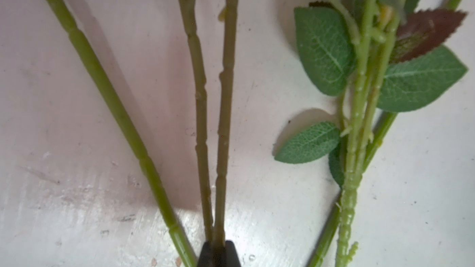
the leaf at pixel (315, 141) span across (inches) ... 0.6
measured distance the leaf at pixel (315, 141) to the long green stem at pixel (131, 132) (inches) ... 3.4
the leaf at pixel (315, 141) overall length (inches) ... 1.3
lens-to-leaf at pixel (315, 141) distance (inches) ... 4.4
